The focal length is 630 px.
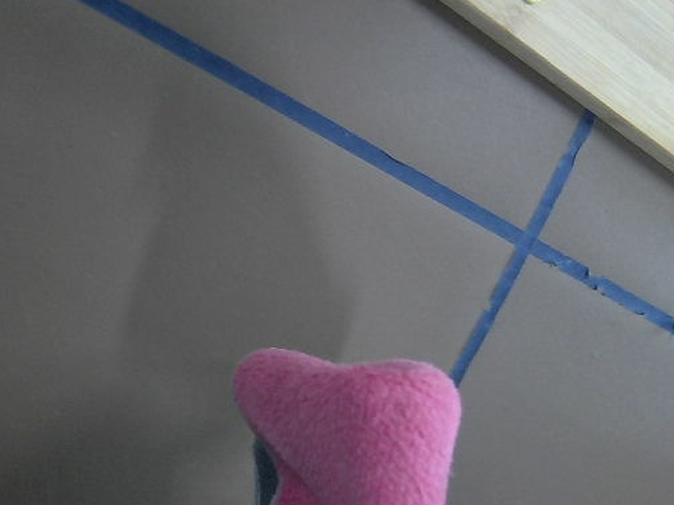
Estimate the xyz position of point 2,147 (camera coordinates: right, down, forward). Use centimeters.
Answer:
(-16.0, -5.0, 30.6)

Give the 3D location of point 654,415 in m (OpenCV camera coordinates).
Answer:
(0.212, 0.109, 0.408)

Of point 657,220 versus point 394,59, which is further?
point 657,220

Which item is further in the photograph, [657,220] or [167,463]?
[657,220]

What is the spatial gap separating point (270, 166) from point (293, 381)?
17.6 cm

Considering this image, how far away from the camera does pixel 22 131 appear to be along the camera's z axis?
12.08 inches

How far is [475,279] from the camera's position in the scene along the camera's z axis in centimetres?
36.8

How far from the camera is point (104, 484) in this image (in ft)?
1.09

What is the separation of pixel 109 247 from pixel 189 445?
0.378ft

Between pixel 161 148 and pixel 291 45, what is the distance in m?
0.09

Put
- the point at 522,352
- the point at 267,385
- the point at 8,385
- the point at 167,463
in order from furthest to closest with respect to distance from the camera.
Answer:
the point at 522,352
the point at 167,463
the point at 8,385
the point at 267,385

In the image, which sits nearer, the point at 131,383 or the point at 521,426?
the point at 131,383

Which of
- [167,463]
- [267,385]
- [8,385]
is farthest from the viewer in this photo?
[167,463]

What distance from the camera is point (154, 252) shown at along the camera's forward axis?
1.070 ft

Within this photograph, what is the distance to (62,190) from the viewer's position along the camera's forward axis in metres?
0.31

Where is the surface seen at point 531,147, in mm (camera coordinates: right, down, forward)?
(114, -61, 367)

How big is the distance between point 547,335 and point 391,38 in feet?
0.65

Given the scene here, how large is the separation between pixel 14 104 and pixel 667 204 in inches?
14.75

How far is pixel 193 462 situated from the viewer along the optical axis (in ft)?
1.12

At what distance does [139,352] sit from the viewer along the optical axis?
0.33m

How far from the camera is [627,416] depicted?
1.323ft

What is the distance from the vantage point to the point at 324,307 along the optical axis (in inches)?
13.76

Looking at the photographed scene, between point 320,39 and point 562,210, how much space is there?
0.569 ft
